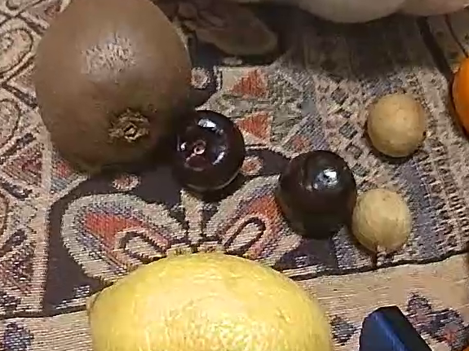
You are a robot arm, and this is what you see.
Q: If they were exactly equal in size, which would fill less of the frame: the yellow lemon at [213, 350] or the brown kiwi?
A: the brown kiwi
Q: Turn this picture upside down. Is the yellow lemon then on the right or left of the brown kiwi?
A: left
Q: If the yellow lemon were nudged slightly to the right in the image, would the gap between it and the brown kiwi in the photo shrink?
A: no
